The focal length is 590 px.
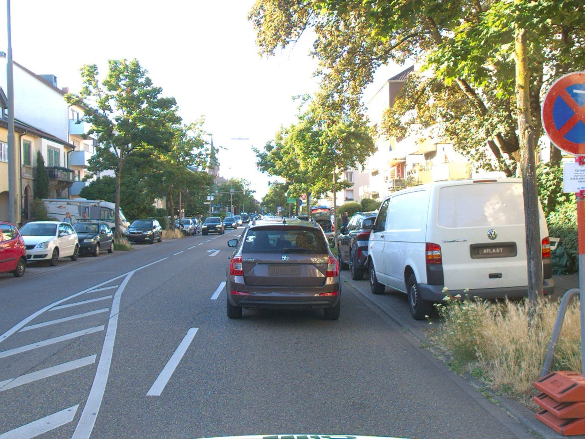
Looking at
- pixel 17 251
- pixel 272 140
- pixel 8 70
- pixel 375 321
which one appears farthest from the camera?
pixel 272 140

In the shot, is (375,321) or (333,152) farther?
(333,152)

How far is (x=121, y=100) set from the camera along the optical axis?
29.4 metres

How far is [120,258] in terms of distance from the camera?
2395 centimetres

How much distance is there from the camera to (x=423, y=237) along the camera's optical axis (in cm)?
851

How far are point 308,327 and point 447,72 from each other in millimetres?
3836

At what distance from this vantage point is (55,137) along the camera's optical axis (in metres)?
54.7

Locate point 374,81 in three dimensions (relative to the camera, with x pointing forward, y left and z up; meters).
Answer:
(17.95, -2.50, 3.98)

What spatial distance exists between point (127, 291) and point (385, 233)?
5433mm

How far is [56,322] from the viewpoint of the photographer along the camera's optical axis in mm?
8724

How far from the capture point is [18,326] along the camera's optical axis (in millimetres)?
8484

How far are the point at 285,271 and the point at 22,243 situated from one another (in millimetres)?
11314

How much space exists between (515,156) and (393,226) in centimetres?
2370

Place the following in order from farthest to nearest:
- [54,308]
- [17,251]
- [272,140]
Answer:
[272,140] > [17,251] > [54,308]

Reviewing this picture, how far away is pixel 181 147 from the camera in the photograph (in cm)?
4566

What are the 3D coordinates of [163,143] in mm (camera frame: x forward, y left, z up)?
(27530, 6060, 3388)

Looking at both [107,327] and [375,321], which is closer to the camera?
[107,327]

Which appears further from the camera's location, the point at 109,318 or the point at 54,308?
the point at 54,308

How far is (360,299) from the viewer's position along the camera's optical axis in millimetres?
11330

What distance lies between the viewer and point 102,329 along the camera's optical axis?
8.02 m

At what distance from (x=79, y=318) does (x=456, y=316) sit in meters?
5.70

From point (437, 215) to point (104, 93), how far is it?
24050 mm

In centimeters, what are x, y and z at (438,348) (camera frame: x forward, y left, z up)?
(702, -173, -146)
